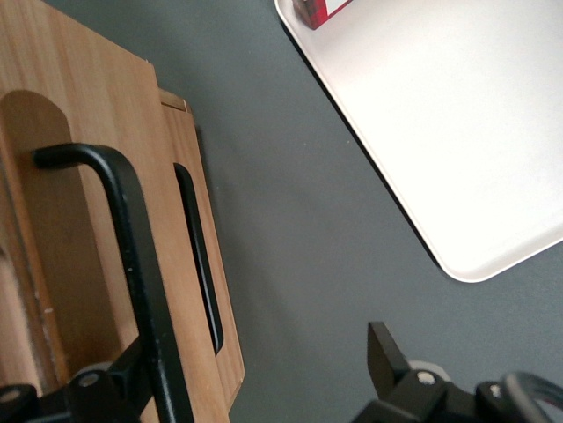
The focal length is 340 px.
Operator: nearer the camera? the black handle located at (133,256) or the spot at (427,212)
Robot: The black handle located at (133,256)
Operator: Can you tell how far the spot at (140,345) is from the camera? I need it in centimeters.
Robot: 12.0 centimetres
Operator: What is the depth value of the spot at (497,273)? I need it in centimeters.
Robot: 35.0 centimetres
Operator: If you stretched a string from the spot at (19,253) straight to the black handle located at (133,256), how long would it be? I need it in centimeters.
Robot: 3.7 centimetres
Operator: How far away does the spot at (432,317) sit from the point where this was shot? I need it in centimeters.
Robot: 37.7 centimetres
